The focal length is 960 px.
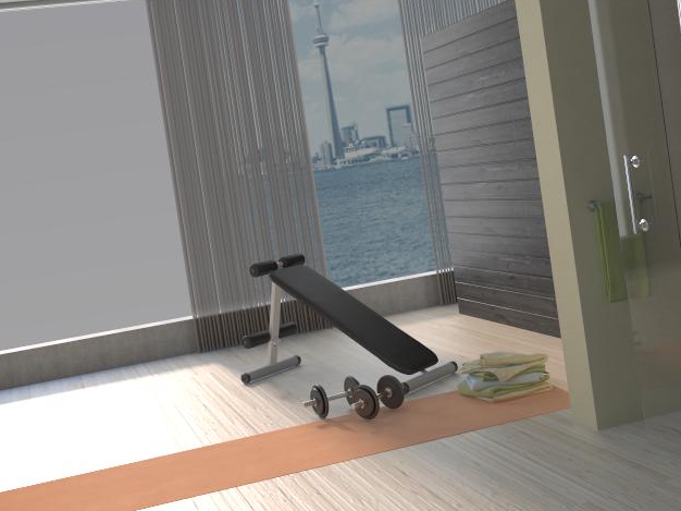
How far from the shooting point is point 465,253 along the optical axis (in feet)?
23.8

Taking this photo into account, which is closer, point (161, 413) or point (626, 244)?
point (626, 244)

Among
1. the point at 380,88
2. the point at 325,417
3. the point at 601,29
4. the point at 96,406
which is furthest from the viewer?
the point at 380,88

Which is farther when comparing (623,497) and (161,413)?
(161,413)

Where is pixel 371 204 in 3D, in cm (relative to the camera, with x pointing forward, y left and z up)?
(3721, -119, 198)

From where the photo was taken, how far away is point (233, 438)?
4.88 metres

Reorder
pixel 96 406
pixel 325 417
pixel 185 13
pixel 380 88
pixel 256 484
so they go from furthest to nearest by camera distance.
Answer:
pixel 380 88
pixel 185 13
pixel 96 406
pixel 325 417
pixel 256 484

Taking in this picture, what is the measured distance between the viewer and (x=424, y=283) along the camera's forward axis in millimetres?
8022

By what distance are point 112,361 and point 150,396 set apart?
1.24 m

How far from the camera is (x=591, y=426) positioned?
14.0ft

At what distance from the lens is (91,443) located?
515 centimetres

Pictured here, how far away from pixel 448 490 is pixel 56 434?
267cm

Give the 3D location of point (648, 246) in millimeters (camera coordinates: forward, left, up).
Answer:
(3680, -1160, 35)

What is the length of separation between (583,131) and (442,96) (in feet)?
10.2

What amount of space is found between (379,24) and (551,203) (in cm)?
3318

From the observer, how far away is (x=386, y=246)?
3730 cm

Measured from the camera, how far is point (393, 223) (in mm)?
37144

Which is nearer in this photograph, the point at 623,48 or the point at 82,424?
the point at 623,48

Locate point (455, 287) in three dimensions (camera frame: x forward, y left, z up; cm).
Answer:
(810, -95, -26)

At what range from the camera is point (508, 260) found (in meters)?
6.61

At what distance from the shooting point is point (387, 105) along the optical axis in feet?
120

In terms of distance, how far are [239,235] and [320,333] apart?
3.21 feet

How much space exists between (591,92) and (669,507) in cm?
174
